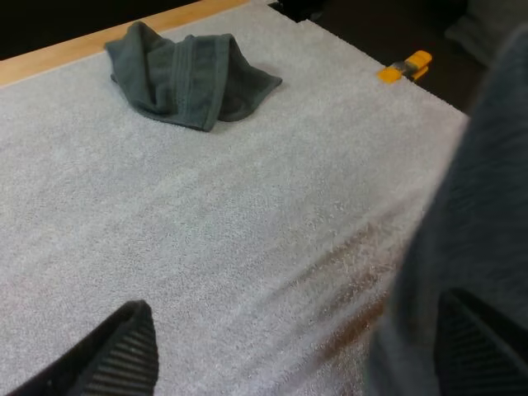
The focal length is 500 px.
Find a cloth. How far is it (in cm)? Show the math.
Pixel: (196, 82)
Edges: (113, 68), (272, 90)
Size in the image = √((272 − 113)² + (90 − 68)²) = 161 px
Physical size ≈ 19.8 cm
Distance = focal length × physical size ÷ size in the image = 500 × 19.8 ÷ 161 = 61.5 cm
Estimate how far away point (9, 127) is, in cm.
55.9
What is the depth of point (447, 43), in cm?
83.4
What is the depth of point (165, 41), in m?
0.662
